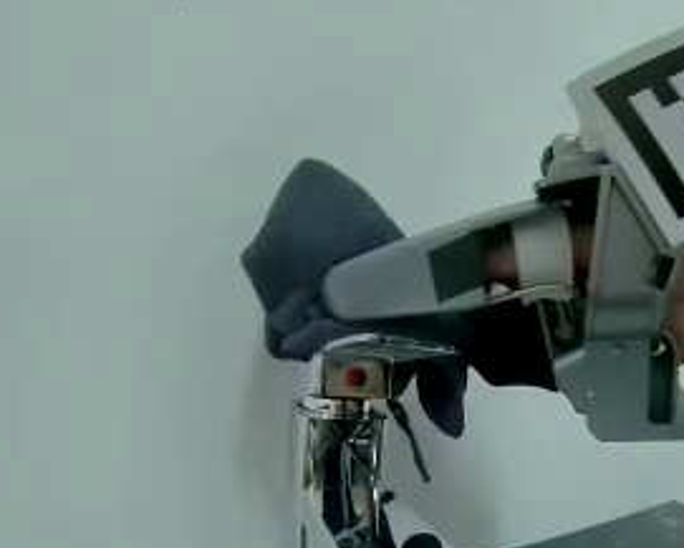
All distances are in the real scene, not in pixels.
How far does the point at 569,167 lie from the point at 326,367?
0.429 ft

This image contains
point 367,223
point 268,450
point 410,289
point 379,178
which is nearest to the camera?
point 410,289

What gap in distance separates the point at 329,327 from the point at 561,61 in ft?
1.147

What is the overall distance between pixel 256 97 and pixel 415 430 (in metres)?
0.241

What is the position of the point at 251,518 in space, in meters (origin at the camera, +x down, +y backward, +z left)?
(0.146, -0.225, 0.070)

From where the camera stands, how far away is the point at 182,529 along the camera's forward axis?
8.46 inches

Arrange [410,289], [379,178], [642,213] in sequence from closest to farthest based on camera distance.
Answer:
[642,213], [410,289], [379,178]

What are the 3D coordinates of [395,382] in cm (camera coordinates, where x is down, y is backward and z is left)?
(5.0, -17.9, -2.3)

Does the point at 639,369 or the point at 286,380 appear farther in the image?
the point at 286,380

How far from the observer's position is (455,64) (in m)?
0.302

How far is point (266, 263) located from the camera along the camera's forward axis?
182 mm

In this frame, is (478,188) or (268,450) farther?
(478,188)

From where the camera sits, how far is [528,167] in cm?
31.0

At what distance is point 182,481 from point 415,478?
154mm

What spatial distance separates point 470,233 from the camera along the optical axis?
0.135 metres

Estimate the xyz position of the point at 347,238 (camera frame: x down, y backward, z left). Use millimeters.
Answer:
(-15, -176, -2)

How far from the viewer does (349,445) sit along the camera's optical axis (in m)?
0.173

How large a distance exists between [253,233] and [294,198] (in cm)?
7.7

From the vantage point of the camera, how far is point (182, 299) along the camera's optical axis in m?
0.240

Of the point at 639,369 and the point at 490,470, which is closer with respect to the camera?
the point at 639,369

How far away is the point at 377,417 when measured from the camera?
0.177 meters

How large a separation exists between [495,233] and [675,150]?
0.066 m

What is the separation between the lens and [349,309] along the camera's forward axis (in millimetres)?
166
